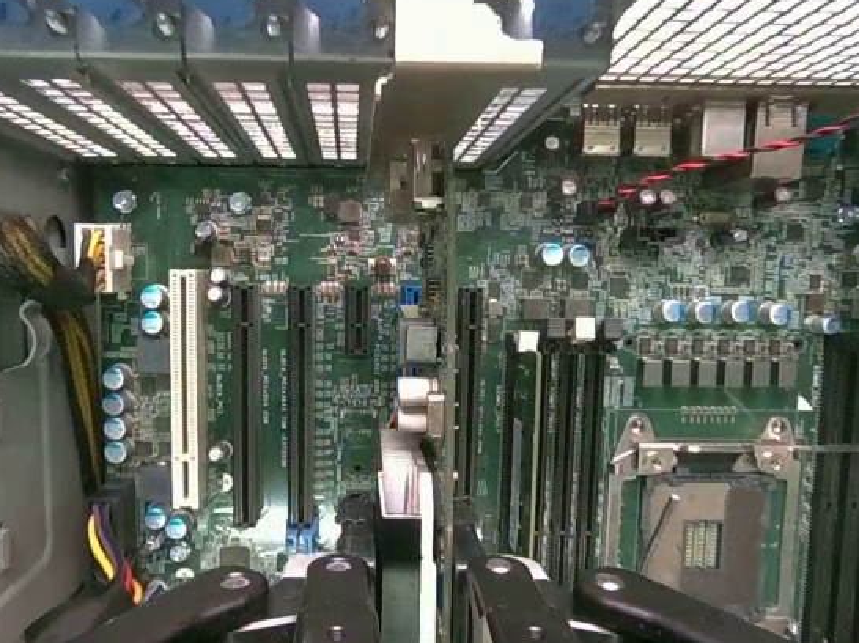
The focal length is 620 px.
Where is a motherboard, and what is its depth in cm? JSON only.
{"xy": [639, 337], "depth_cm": 23.4}
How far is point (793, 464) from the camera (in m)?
0.239
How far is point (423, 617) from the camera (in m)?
0.121
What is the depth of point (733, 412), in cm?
23.7
